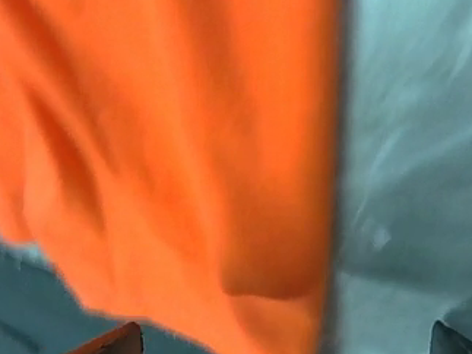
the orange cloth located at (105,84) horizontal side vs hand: left
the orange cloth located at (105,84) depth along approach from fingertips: 2 inches
